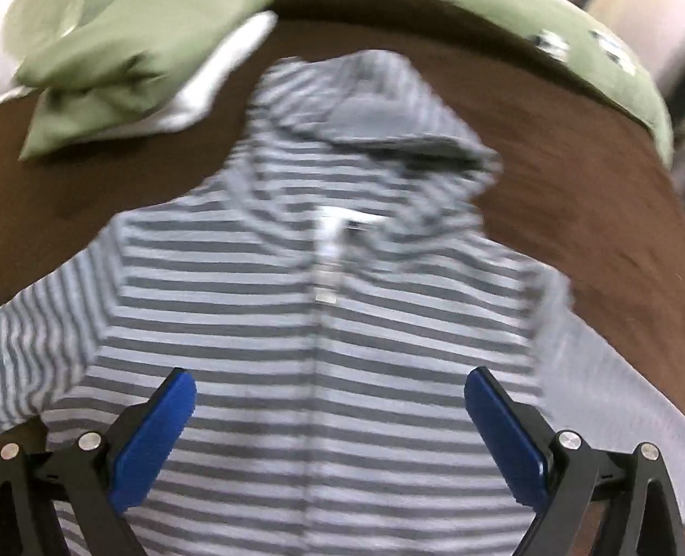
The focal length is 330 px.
Q: What's the range from the camera to the green pillow at (115, 60) (centimeters)? Digits only.
A: 18.6
Q: Which is closest to the camera between the brown bed cover at (61, 196) and the hoodie at (321, 348)?
A: hoodie
Q: What is the Euclidean distance between the green pillow at (115, 60) and the brown bed cover at (61, 196) (centimeters)? Digits only.
A: 16.2
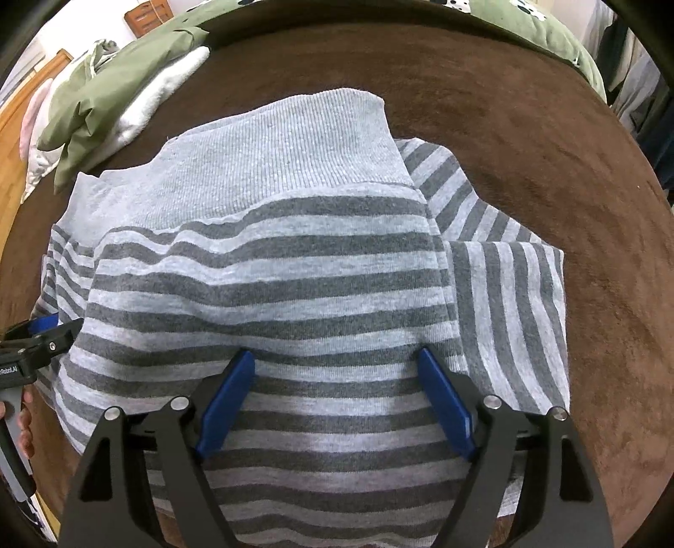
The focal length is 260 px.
Q: What's the range from the camera to pixel (450, 238) (centimeters)? Digits only.
A: 13.6
Q: Which is closest to the camera between pixel (448, 185) and the striped sleeve at (505, 304)?
A: striped sleeve at (505, 304)
Q: What is the Euclidean distance between pixel (149, 138) and the striped sleeve at (505, 304) (centimeters)? Digits only.
A: 41.5
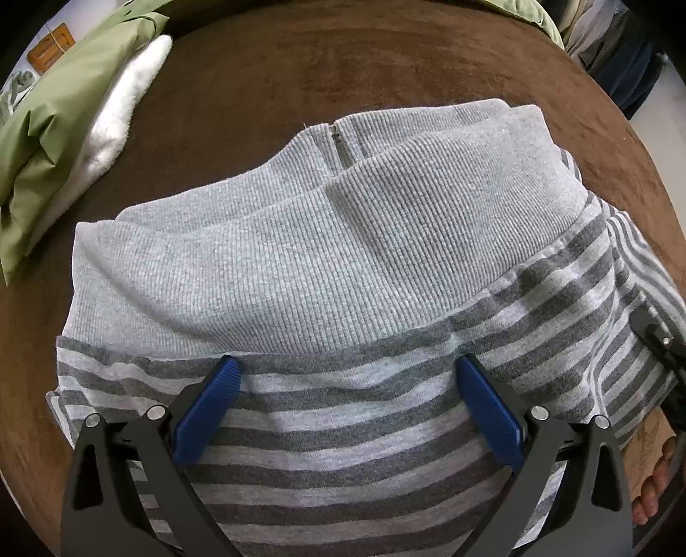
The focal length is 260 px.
Q: What's the range from the camera to the short zipper at (338, 145) (centimeters)? Digits only.
A: 10.7
Q: Which is closest to the camera between the brown bed cover at (343, 59) and the grey sweater at (325, 256)?
A: grey sweater
Q: What is the Euclidean distance between the short zipper at (338, 145) and the grey sweater at (325, 256) (centimeters)? Digits only.
A: 5.2
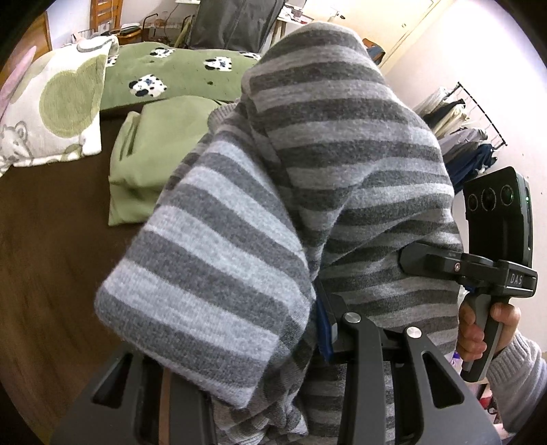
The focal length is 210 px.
Q: What's the range from the camera to the grey striped sweater at (307, 191) (centimeters)? Digits only.
A: 7.8
Q: Which is closest to the camera between the folded green garment at (150, 154) and the green cow-print blanket at (177, 75)?
A: folded green garment
Q: What is the Euclidean distance between the folded green garment at (150, 154) and pixel (432, 228) (centimeters)? Digits only.
A: 40.8
